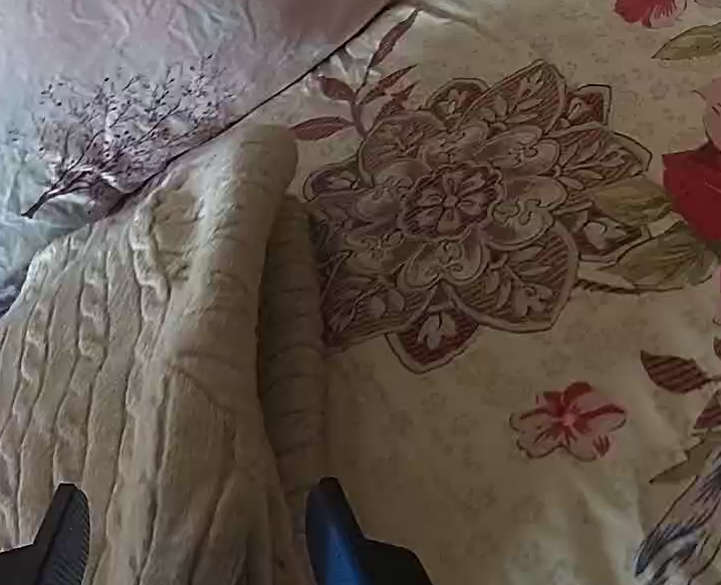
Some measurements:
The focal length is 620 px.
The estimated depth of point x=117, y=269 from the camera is 19.9 centimetres.
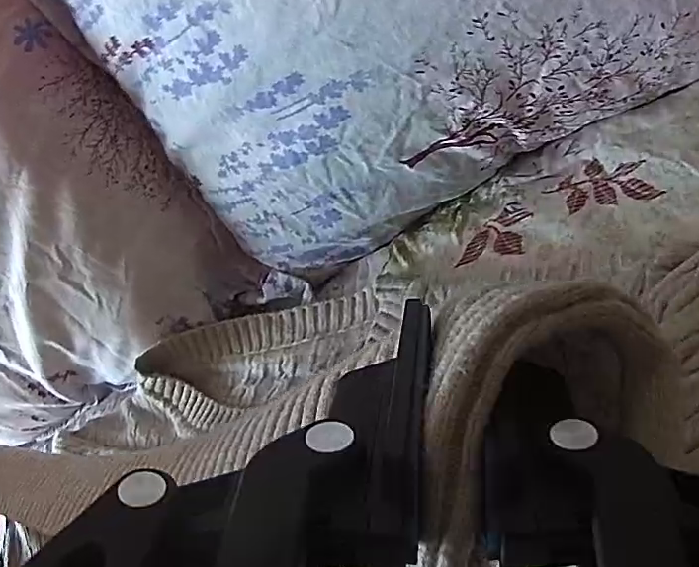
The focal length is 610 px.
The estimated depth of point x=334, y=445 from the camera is 8.4 centimetres.
